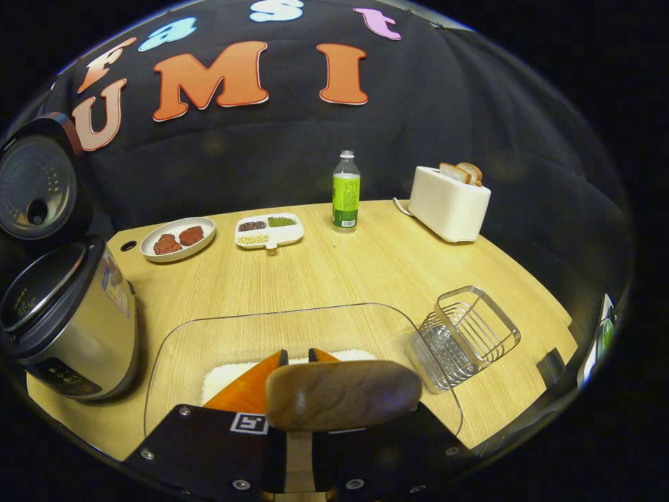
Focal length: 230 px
How far away from the viewer does the green bottle at (345, 192) sit?

Approximately 47.0 centimetres.

Measure how much further back the point at (405, 195) is relative to the meat plate at (177, 238).

34.0 centimetres more distance.

I want to know how far the divided dish at (269, 231) is from the camera.

Estimated at 49.9 centimetres.

Can you measure the divided dish at (269, 231) to the table at (335, 272)?

~20.8 centimetres

Pick the farther one: the toaster at (448, 202) or the table at (335, 272).

The toaster, I'd say.

